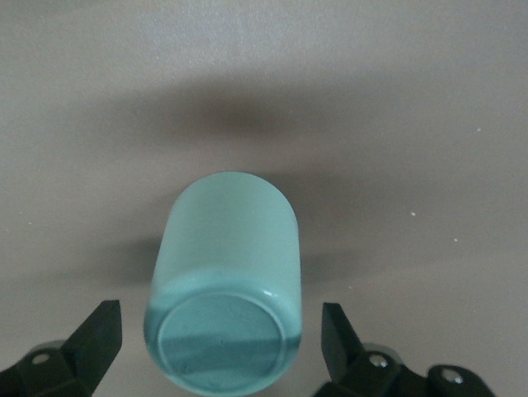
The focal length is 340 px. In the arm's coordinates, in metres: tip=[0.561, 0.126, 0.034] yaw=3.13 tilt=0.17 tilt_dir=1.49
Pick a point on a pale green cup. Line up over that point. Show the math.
Pale green cup: pixel (225, 304)
Going straight down, the gripper lands at: (225, 310)
Error right in the picture ≈ 0.004 m
Error up in the picture ≈ 0.035 m
Picture right, in the arm's axes = (cos(yaw), sin(yaw)) = (cos(3.13), sin(3.13)) = (-1.000, 0.012)
Picture up, in the arm's axes = (-sin(yaw), cos(yaw)) = (-0.012, -1.000)
Move = error right × picture right + error up × picture up = 0.004 × (-1.000, 0.012) + 0.035 × (-0.012, -1.000) = (-0.004, -0.035) m
New position = tip + move = (0.561, 0.126) + (-0.004, -0.035) = (0.557, 0.091) m
Distance to move = √((-0.004)² + (-0.035)²) = 0.035 m
Already lined up (within 0.02 m)? 0.035 ≥ 0.02, so no
